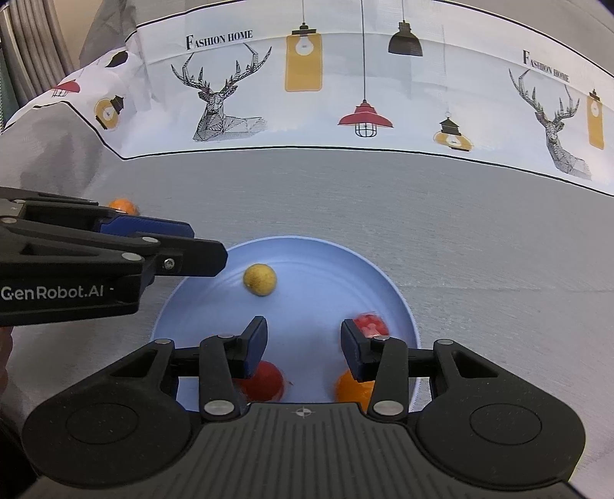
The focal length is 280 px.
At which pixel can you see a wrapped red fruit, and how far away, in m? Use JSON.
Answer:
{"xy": [370, 324], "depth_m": 0.192}

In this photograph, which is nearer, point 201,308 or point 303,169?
point 201,308

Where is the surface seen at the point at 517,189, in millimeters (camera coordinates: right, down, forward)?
(292, -91, 305)

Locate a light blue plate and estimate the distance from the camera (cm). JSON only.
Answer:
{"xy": [326, 261], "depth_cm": 24.3}

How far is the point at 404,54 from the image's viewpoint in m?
0.361

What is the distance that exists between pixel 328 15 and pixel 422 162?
0.979ft

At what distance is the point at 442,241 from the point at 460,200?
2.95 inches

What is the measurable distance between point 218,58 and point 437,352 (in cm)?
54.5

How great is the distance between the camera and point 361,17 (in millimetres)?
343

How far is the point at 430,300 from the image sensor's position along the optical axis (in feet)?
0.756

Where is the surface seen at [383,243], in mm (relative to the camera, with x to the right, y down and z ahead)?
(76, -13, 270)

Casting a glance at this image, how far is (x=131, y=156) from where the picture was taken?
41.6cm

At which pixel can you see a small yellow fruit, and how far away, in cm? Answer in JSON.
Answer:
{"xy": [260, 279], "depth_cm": 22.8}

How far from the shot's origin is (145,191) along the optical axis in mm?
352

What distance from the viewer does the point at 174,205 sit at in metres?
0.329

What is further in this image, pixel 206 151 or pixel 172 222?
pixel 206 151

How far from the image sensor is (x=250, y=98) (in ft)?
1.395

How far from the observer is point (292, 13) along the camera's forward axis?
357 millimetres

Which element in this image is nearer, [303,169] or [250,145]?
[303,169]

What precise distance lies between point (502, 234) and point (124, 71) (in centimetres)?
67.7

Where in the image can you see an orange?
[351, 386]
